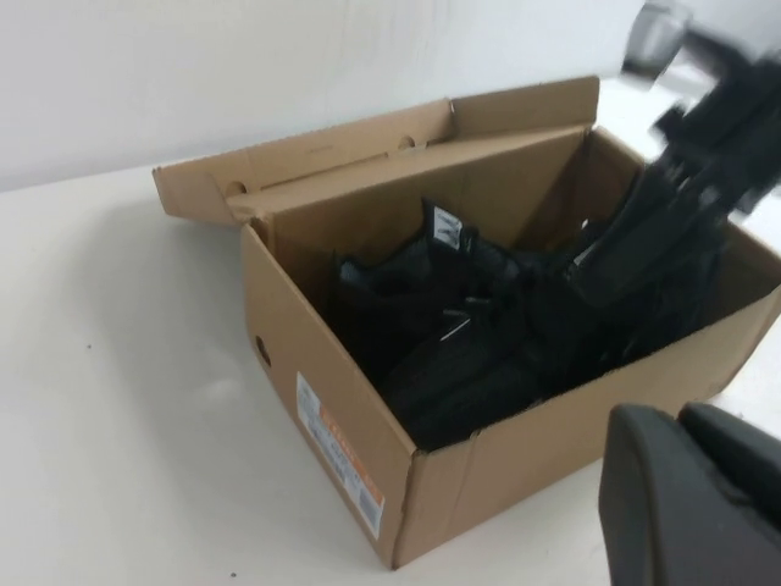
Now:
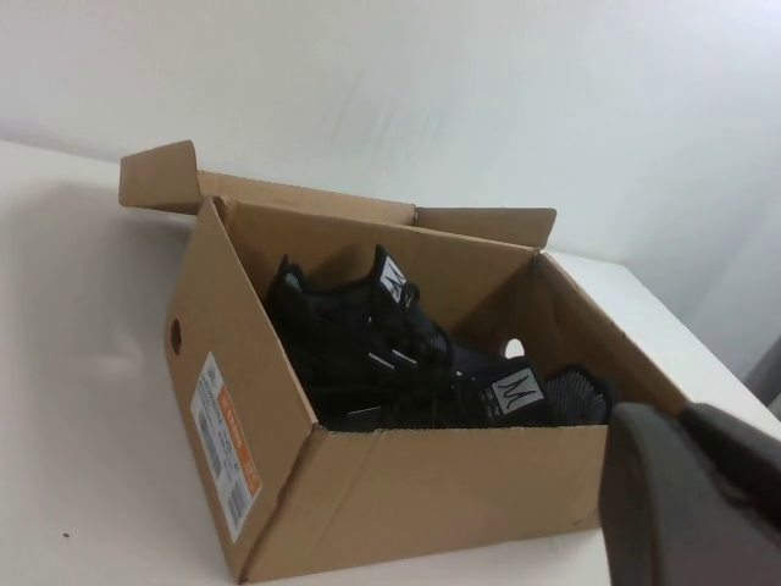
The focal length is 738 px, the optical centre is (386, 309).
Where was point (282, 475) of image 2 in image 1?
[399, 493]
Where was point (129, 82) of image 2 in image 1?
[129, 83]
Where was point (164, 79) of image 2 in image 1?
[160, 68]
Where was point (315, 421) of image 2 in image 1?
[413, 450]
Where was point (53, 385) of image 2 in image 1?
[174, 431]
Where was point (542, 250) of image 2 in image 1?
[594, 126]
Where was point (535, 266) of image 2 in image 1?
[589, 146]
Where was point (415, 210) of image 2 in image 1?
[450, 104]
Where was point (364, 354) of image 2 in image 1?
[438, 313]
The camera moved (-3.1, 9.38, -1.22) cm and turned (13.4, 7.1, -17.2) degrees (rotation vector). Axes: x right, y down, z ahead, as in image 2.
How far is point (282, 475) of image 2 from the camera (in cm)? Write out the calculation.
Same point in image 1: (399, 493)
Lens distortion: small
With the camera's turn undone = (399, 493) rotated by (-13.4, -7.1, 17.2) degrees = (217, 673)
Parallax in y = 673 - 475 = 198 px
Pixels from centre = 673 - 309 = 364 px
Depth = (focal length × move down - pixels from centre × move ahead) / parallax = (738 × 9.38 - 364 × (-1.22)) / 198 = (6922.44 - (-444.08)) / 198 = 7366.52 / 198 = 37.2 cm
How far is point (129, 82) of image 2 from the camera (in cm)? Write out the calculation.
Same point in image 1: (129, 83)
Lens distortion: small
With the camera's turn undone = (129, 83) rotated by (-13.4, -7.1, 17.2) degrees = (94, 176)
Parallax in y = 176 - 82 = 94 px
Pixels from centre = 176 - 309 = -133 px
Depth = (focal length × move down - pixels from centre × move ahead) / parallax = (738 × 9.38 - (-133) × (-1.22)) / 94 = (6922.44 - 162.26) / 94 = 6760.18 / 94 = 71.9 cm
